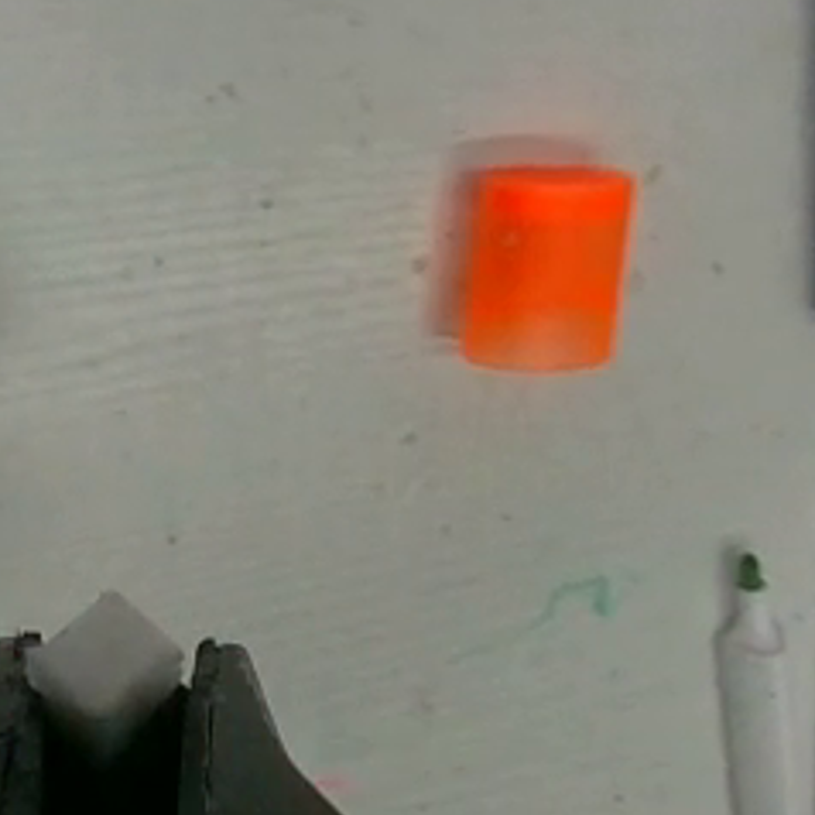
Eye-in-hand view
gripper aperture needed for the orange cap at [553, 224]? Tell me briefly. Close to 2.6 cm.
